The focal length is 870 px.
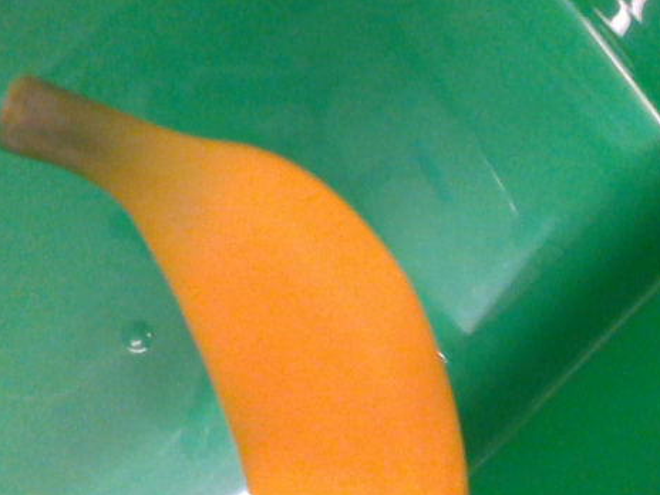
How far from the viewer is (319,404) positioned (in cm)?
11.9

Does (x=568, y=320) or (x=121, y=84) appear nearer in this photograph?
(x=121, y=84)

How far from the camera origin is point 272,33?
0.266m

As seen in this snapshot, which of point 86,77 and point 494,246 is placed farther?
point 494,246

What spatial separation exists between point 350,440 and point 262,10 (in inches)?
7.00

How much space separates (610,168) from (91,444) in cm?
19.3

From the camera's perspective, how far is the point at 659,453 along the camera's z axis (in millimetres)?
255

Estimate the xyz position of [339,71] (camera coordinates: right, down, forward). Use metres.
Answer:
(0.003, -0.055, 0.272)

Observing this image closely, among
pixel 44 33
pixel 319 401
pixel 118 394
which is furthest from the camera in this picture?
pixel 118 394

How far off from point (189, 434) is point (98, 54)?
122mm

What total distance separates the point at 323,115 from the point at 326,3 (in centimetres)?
3.4

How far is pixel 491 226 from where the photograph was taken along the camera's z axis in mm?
289

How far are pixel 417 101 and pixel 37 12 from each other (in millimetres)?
116

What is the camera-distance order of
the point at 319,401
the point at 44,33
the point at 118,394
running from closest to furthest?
the point at 319,401, the point at 44,33, the point at 118,394

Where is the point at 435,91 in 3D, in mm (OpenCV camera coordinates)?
(34, -50, 277)

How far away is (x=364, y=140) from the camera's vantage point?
0.277 meters

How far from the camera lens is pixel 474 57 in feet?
0.910

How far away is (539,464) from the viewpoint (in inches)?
11.23

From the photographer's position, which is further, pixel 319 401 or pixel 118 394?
pixel 118 394

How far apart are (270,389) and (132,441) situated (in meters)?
0.176

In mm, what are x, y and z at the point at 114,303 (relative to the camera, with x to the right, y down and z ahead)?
(-67, 17, 274)

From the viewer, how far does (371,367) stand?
11.7cm

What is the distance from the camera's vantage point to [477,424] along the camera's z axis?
30.0cm
